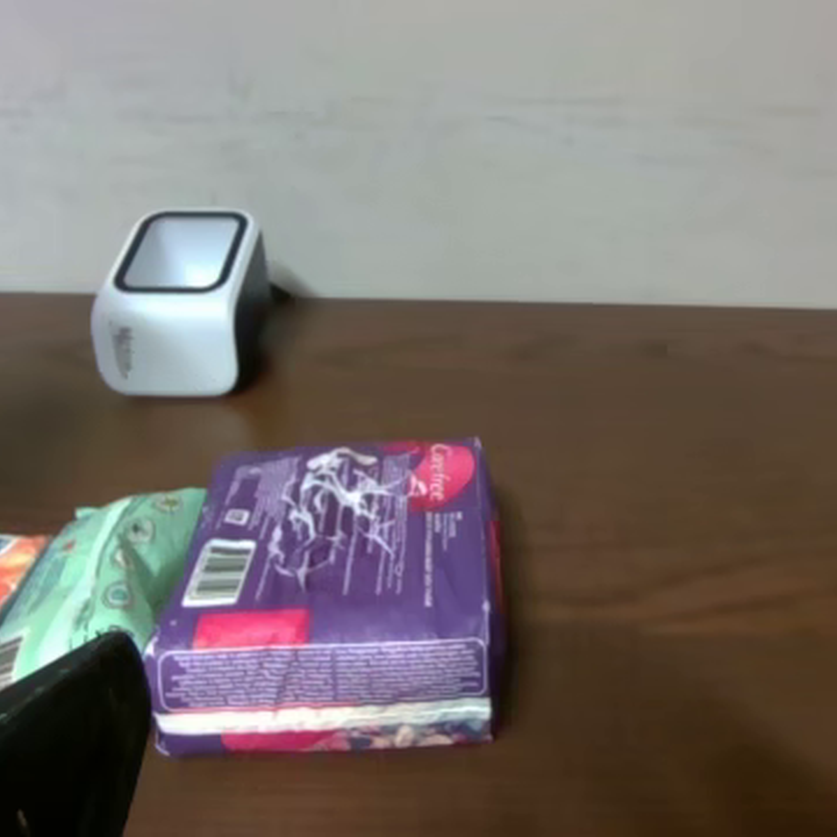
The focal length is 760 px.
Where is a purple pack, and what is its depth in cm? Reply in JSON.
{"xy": [333, 591], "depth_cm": 25.7}
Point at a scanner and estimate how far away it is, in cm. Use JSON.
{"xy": [184, 275], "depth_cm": 47.2}
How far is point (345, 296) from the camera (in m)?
0.61
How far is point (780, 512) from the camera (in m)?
0.38
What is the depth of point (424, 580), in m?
0.26
